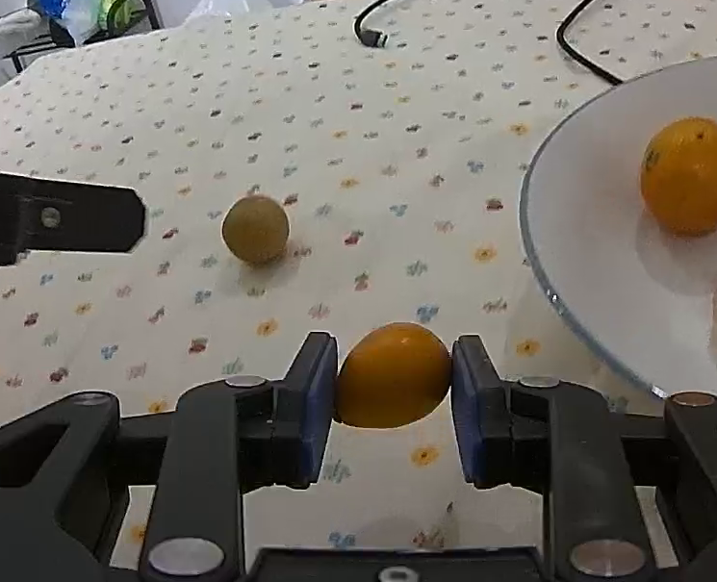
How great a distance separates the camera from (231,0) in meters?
1.590

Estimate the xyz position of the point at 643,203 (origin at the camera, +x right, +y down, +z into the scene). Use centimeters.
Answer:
(9.7, -2.8, 23.1)

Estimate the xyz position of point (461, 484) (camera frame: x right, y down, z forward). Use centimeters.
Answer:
(2.6, 5.0, 18.0)

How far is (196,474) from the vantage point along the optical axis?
3.00 inches

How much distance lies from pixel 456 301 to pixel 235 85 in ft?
0.844

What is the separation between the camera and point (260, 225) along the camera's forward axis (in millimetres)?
265

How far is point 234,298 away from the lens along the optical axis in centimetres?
26.0

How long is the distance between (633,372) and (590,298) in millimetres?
42

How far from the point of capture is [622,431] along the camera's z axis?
0.295 ft

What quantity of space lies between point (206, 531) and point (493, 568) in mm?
27

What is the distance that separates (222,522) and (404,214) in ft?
0.714

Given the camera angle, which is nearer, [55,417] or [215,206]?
[55,417]

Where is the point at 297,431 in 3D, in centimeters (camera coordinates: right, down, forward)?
(-0.9, 2.0, 9.9)

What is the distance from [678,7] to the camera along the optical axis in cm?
37.8

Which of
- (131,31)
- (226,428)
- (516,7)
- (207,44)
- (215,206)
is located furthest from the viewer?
(131,31)

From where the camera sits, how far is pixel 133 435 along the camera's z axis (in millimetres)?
92

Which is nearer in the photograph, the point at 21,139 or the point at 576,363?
the point at 576,363

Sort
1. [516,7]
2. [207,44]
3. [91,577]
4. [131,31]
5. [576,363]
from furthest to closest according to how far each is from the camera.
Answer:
1. [131,31]
2. [207,44]
3. [516,7]
4. [576,363]
5. [91,577]

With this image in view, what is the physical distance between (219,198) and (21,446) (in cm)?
24.8

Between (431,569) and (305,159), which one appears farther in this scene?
(305,159)

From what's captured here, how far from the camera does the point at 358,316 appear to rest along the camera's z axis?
0.790 ft

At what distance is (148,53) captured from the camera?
1.733 ft

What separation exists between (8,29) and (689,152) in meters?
2.058
